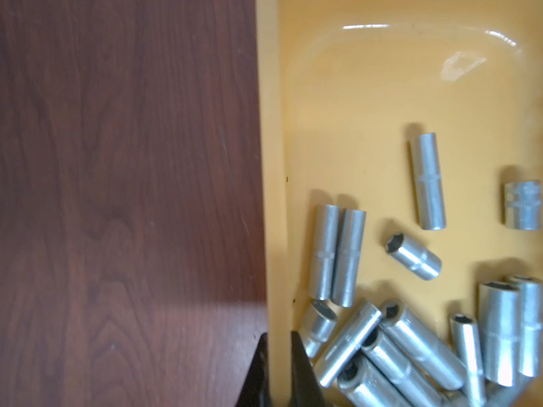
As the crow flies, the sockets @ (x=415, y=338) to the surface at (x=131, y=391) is 165 mm.
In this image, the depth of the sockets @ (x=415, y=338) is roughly 115 mm.
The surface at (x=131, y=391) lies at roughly 139 mm from the camera.
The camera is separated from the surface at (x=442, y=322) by 126 mm.
